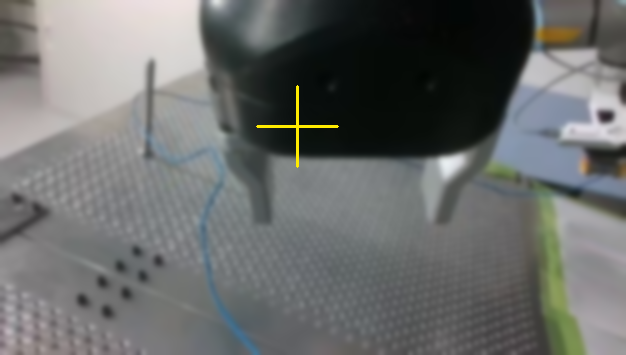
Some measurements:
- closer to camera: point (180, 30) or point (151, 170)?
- Point (151, 170).
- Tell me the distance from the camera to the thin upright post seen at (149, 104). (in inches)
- Approximately 26.6 in.
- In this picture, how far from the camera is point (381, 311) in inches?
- Approximately 22.5 in.
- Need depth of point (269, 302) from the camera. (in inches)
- Approximately 21.1 in.
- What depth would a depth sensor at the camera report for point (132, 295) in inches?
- Approximately 19.5 in.
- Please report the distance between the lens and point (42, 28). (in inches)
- Approximately 71.3 in.
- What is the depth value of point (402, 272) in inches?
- Approximately 25.4 in.
